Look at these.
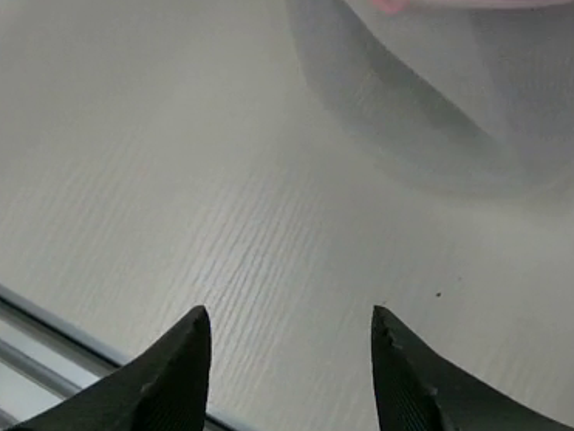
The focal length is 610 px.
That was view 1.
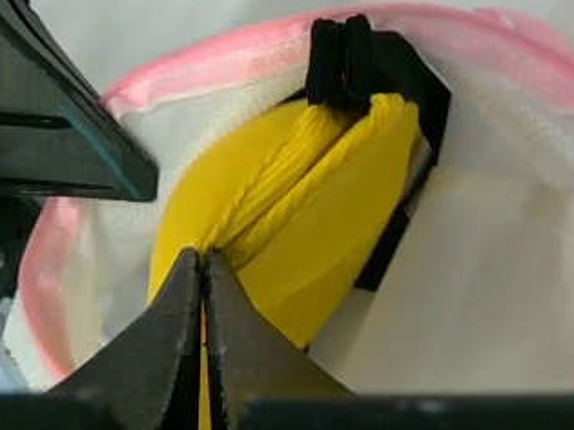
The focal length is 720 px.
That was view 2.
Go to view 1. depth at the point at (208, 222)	29.3 cm.
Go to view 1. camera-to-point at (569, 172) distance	26.3 cm.
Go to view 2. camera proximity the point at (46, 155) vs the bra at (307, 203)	The bra at (307, 203).
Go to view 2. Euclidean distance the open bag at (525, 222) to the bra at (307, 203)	10.8 cm.
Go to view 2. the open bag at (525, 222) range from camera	24.4 cm.
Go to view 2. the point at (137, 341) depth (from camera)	9.6 cm.
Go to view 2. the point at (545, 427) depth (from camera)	3.5 cm.
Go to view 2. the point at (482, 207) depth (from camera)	25.3 cm.
